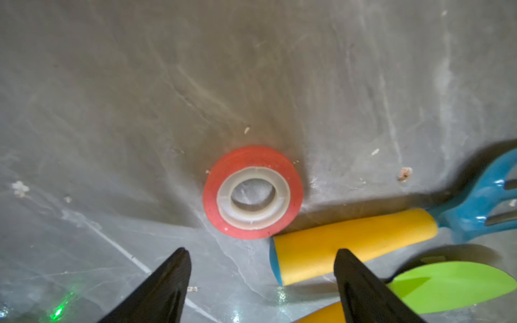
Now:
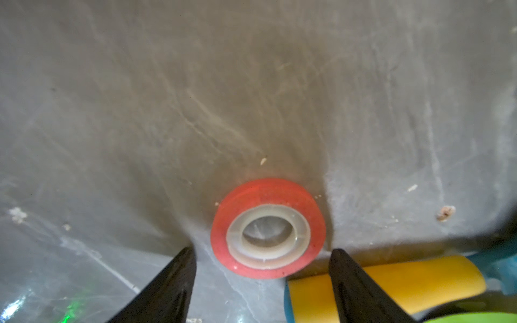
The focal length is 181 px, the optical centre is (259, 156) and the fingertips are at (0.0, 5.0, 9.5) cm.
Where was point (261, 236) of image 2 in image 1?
[248, 202]
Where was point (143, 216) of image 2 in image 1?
[140, 185]
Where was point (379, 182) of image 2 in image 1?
[347, 148]
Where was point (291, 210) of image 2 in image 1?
[273, 172]
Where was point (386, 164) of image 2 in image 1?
[352, 130]
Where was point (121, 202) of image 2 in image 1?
[119, 173]
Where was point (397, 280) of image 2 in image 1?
[367, 228]
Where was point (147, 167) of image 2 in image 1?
[143, 139]
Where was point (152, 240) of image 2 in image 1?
[149, 209]
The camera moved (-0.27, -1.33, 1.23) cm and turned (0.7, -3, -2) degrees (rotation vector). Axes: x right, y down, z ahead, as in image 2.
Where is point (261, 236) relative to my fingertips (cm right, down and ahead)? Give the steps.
In image 1: (248, 202)
Lens distortion: small
Corrected for the turn = (248, 202) rotated by (-0.7, 3, 2) degrees = (256, 204)
Parallax in y = 204 - 236 = -32 px
Pixels from centre = 204 - 156 = 48 px
Depth = (focal length × move down - pixels from centre × move ahead) / parallax = (181 × (-1.33) - 48 × 1.23) / (-32) = (-240.73 - 59.04) / (-32) = -299.77 / (-32) = 9.4 cm
Right of the camera ≈ 0.1 cm
Down from the camera ≈ 3.9 cm
From the fingertips = (right, down, depth) - fingertips = (0.1, 3.9, 9.4) - (0.0, 5.0, 9.5) = (0.1, -1.1, -0.1) cm
If I closed now, would that point be between the fingertips? maybe
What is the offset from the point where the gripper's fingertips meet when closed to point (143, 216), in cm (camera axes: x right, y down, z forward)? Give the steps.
In image 1: (140, 185)
Lens distortion: small, but non-square pixels can throw off triangulation
Estimated depth ≈ 8.8 cm
Right of the camera ≈ -5.7 cm
Down from the camera ≈ 2.7 cm
From the fingertips = (right, down, depth) - fingertips = (-5.7, 2.7, 8.8) - (0.0, 5.0, 9.5) = (-5.7, -2.3, -0.7) cm
If I closed now, would that point be between the fingertips? no
